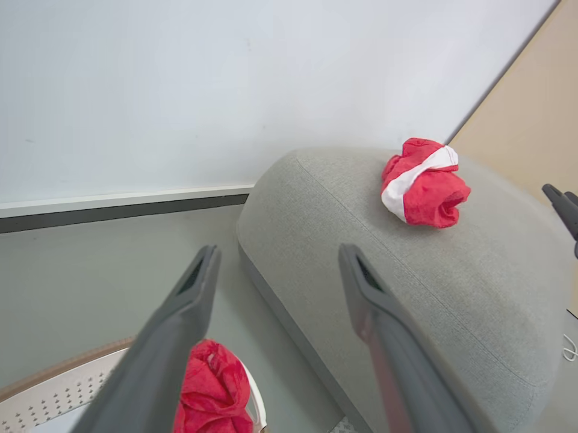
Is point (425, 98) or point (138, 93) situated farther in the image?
point (425, 98)

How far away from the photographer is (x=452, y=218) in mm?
451

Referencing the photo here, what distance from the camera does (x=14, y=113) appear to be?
42.6 centimetres

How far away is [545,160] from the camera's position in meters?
1.254

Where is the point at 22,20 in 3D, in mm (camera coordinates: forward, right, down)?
(368, -359, -268)

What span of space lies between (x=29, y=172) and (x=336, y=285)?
0.572m

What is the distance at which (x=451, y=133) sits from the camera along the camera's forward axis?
1.576m

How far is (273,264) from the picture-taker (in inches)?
21.98

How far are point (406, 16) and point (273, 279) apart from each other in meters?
0.783

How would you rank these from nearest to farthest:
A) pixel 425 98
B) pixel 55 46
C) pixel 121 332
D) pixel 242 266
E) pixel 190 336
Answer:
1. pixel 190 336
2. pixel 55 46
3. pixel 121 332
4. pixel 242 266
5. pixel 425 98

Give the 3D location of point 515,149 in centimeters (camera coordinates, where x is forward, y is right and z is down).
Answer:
(130.9, 98.0, -29.1)

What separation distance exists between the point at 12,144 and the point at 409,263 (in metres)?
0.655

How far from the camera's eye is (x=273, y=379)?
540mm

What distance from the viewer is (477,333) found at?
1.230 ft

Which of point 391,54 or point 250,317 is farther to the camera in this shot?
point 391,54

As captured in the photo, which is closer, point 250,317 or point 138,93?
point 138,93

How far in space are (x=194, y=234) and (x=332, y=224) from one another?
41.2 cm

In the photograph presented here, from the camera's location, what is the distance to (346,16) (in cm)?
69.5

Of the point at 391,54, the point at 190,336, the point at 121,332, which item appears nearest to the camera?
the point at 190,336

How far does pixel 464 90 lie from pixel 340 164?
3.658ft

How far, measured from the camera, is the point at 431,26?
35.43 inches

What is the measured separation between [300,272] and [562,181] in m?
1.348

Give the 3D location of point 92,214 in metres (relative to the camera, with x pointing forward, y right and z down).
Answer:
(0.622, -0.435, -0.004)
